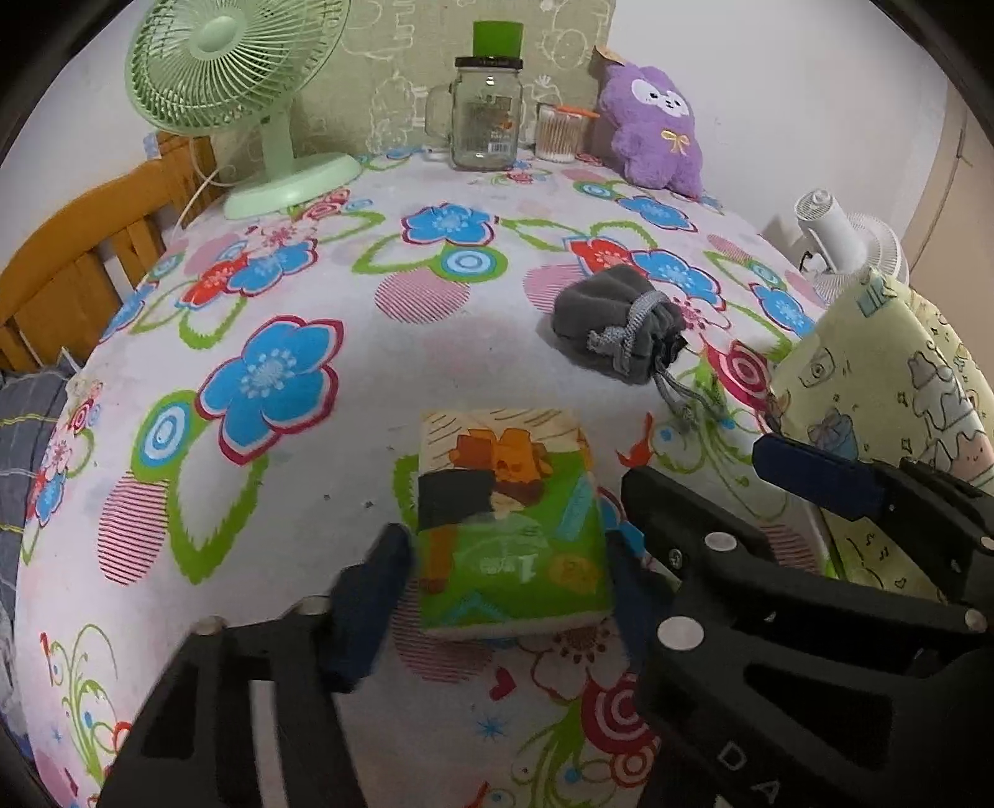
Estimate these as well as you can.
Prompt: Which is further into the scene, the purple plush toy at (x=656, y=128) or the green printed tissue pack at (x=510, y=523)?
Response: The purple plush toy lies farther out.

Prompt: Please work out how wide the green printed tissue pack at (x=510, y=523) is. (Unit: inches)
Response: I'd put it at 2 inches.

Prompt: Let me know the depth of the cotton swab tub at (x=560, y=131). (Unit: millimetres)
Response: 365 millimetres, roughly.

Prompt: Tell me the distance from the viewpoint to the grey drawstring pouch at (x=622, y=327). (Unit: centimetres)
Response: It's about 15 centimetres away.

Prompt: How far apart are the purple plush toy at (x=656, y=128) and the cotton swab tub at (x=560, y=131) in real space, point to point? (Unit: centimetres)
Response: Approximately 12 centimetres.

